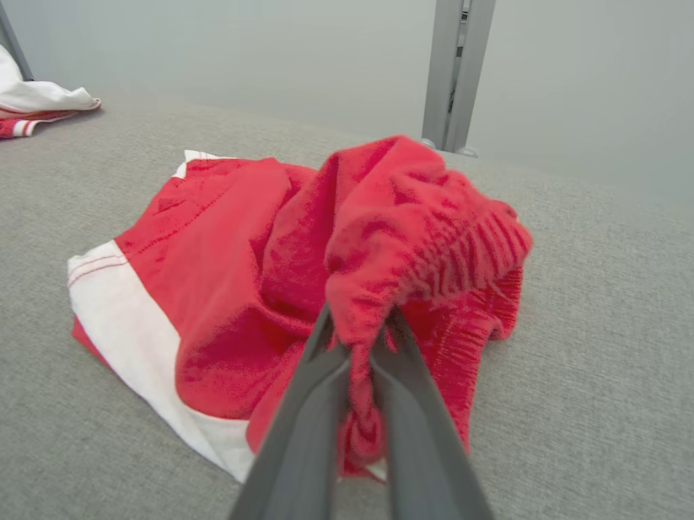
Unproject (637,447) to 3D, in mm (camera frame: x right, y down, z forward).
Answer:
(127, 82, 179)

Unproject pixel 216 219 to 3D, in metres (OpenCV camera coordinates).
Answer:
(-0.069, -0.022, 0.221)

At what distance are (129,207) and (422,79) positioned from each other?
1.628ft

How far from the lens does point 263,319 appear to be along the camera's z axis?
0.517 ft

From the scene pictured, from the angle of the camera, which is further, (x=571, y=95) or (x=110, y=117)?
(x=571, y=95)

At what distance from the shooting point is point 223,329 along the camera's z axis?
161 mm

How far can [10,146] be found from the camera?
0.400 m

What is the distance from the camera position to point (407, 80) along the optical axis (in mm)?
655

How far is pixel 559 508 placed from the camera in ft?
0.531

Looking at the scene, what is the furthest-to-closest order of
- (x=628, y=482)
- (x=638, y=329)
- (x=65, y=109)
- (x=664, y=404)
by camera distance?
(x=65, y=109)
(x=638, y=329)
(x=664, y=404)
(x=628, y=482)

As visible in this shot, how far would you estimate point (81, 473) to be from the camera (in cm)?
17.6

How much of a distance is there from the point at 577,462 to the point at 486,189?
0.719 ft

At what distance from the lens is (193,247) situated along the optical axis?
0.709 feet

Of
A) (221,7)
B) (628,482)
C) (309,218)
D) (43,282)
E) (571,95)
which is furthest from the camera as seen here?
(221,7)

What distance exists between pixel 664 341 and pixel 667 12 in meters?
0.481

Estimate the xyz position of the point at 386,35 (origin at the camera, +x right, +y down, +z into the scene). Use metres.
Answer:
(0.060, -0.338, 0.626)

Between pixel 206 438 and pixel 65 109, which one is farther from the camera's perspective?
pixel 65 109

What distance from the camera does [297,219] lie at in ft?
0.467

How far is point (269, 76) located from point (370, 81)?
0.191 m

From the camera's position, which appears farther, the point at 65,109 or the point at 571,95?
the point at 571,95

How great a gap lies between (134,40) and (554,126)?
2.567 feet

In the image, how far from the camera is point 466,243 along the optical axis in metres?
0.091

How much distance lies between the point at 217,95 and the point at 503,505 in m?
0.829
